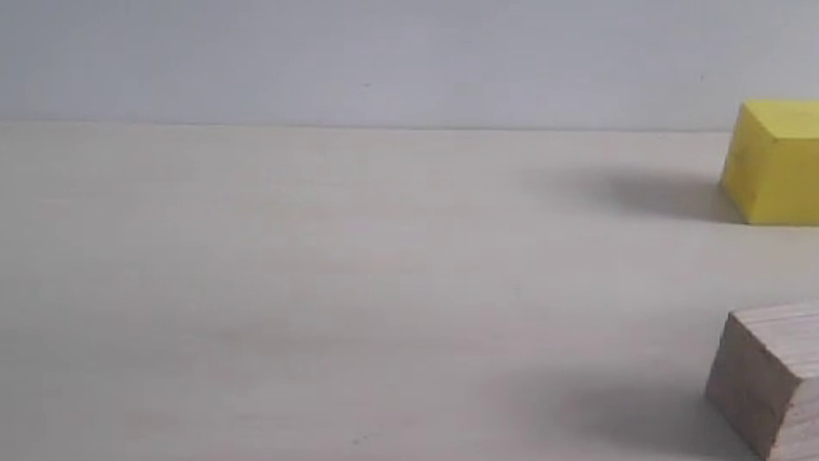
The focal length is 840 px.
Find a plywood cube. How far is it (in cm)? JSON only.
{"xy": [804, 381], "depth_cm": 34.0}
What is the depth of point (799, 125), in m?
0.514
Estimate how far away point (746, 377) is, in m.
0.372
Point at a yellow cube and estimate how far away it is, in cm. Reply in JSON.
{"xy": [801, 155], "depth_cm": 50.6}
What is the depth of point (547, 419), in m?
0.391
